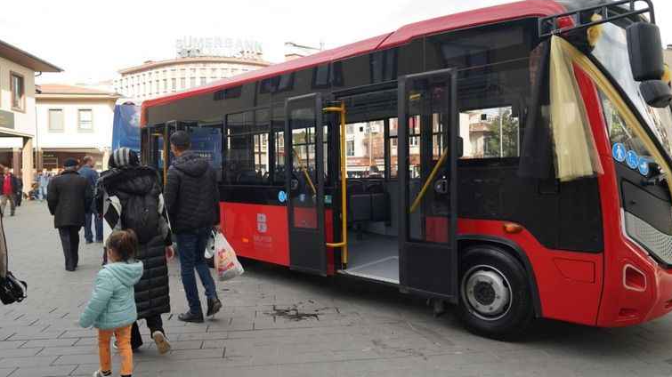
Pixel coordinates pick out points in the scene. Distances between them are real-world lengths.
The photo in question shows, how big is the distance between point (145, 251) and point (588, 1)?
4.37 meters

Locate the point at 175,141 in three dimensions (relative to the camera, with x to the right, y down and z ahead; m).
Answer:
(-1.59, -0.46, 5.30)

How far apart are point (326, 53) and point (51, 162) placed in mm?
45051

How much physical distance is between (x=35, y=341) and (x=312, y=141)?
3601 mm

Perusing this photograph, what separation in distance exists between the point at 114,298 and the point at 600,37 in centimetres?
432

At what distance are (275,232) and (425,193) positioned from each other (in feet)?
9.19

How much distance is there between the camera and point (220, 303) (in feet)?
18.5

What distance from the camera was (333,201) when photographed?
6.40m

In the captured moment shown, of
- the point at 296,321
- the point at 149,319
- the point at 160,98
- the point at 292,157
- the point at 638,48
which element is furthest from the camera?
the point at 160,98

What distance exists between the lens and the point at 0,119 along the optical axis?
85.7 ft

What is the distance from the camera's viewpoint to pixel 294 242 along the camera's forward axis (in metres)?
6.87

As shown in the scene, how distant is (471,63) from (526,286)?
6.84 ft

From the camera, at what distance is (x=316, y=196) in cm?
651

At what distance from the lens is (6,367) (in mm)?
4396

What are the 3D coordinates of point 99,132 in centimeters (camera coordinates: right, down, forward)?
(-1974, -471, 4463)

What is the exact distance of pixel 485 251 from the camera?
4893 millimetres

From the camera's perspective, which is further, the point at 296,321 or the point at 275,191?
the point at 275,191

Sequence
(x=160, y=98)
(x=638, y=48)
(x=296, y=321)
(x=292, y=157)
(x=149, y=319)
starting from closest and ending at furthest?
(x=638, y=48) < (x=149, y=319) < (x=296, y=321) < (x=292, y=157) < (x=160, y=98)

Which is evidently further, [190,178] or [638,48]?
[190,178]

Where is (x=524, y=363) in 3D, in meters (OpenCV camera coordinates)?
(1.55, 1.44, 4.38)

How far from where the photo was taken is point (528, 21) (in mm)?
4533

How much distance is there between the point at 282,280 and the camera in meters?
7.83
